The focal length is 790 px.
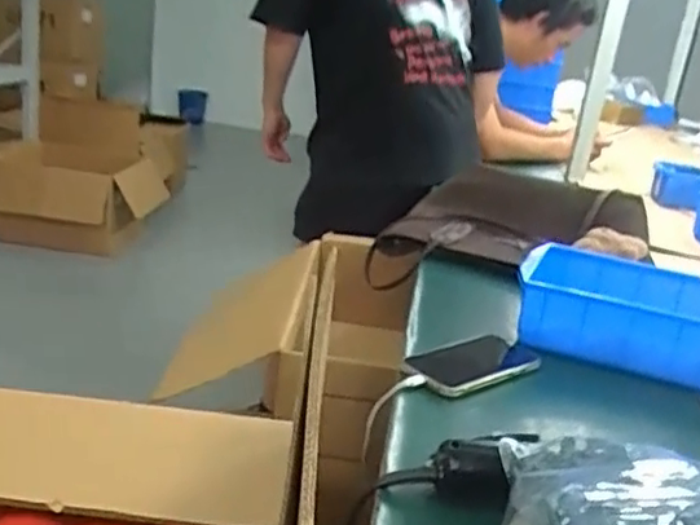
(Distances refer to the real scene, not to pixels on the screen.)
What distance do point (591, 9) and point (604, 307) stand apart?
130.3 cm

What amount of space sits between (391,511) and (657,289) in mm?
537

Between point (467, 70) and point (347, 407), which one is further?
point (467, 70)

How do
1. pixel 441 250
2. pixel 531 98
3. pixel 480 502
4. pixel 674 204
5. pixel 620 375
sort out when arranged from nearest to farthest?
pixel 480 502
pixel 620 375
pixel 441 250
pixel 674 204
pixel 531 98

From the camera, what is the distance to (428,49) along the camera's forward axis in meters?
1.526

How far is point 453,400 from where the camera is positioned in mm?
750

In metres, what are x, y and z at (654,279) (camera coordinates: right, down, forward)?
(0.368, 0.021, 0.965)

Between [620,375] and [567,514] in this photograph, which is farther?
[620,375]

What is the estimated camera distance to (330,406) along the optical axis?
985 mm

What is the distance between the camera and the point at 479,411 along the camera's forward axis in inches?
29.48

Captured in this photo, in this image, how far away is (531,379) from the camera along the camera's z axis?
80.4 centimetres

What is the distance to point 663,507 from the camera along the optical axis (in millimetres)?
420

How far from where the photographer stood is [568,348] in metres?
0.849

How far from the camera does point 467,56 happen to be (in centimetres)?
161.9

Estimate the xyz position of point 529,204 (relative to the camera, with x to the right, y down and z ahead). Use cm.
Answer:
(26.8, -8.6, 118.6)

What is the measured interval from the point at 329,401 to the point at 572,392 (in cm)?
30.7

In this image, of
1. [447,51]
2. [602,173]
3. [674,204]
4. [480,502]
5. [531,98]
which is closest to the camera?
[480,502]

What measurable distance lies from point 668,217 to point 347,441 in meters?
0.990

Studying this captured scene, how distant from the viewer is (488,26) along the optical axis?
173.1cm

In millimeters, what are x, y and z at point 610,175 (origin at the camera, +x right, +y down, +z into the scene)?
(686, -230, 2100)

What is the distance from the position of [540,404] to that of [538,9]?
1.350 metres

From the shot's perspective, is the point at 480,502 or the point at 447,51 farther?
the point at 447,51

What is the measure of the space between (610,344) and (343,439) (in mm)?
344
